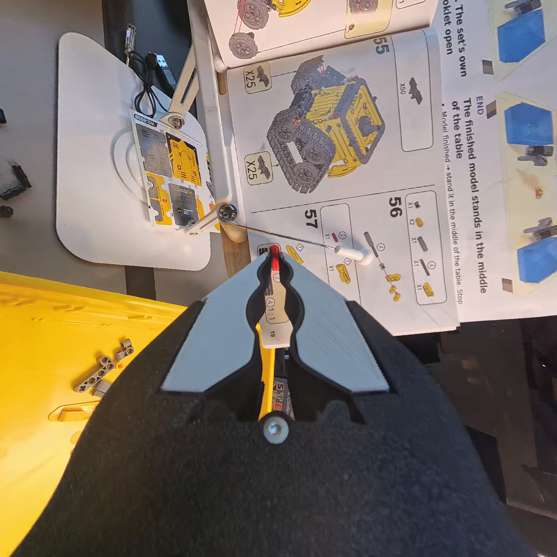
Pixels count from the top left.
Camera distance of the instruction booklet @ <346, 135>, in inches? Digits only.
5.7
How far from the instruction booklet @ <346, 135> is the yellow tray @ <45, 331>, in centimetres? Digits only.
26.6
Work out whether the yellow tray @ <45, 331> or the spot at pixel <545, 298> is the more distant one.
yellow tray @ <45, 331>
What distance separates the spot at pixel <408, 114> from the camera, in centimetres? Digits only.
14.3
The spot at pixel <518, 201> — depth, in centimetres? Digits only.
14.2
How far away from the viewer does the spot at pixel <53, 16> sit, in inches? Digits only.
8.4
